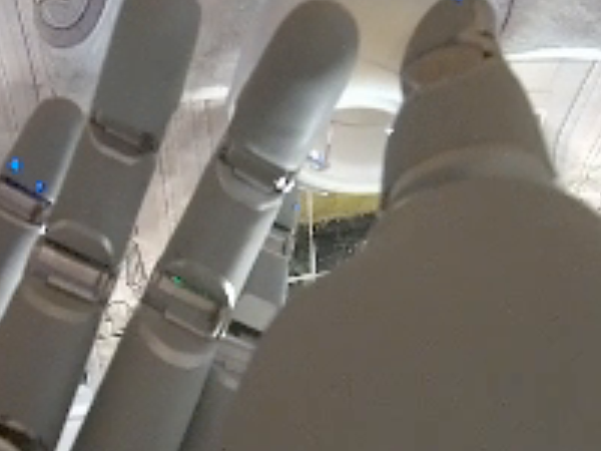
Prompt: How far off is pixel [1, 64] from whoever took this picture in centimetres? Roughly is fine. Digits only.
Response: 60

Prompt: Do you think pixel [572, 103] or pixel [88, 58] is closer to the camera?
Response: pixel [88, 58]

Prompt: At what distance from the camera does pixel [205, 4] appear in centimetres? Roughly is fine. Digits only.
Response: 63

